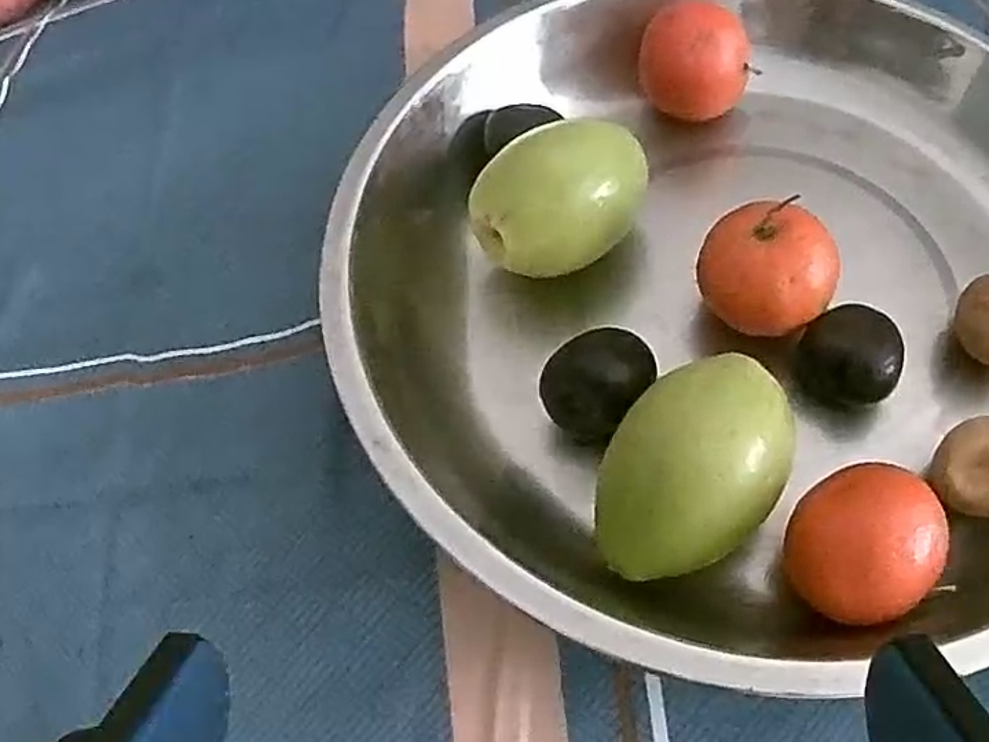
Sorting detections by x descending, would the orange fruit at (870, 530) come after or before an object sitting exactly at the image centre?

Before

Claim one says the smooth green mango-shaped fruit at (693, 467) is the smaller object; claim two says the metal plate at (945, 163) is the smaller object. Which is right, claim one or claim two?

Claim one

In this frame rotated by 180 degrees, is the smooth green mango-shaped fruit at (693, 467) to the left or right of the orange fruit at (870, 530)?

Right

Holding which one near the lens would let the robot see less of the scene, the metal plate at (945, 163) or the smooth green mango-shaped fruit at (693, 467)?

The metal plate

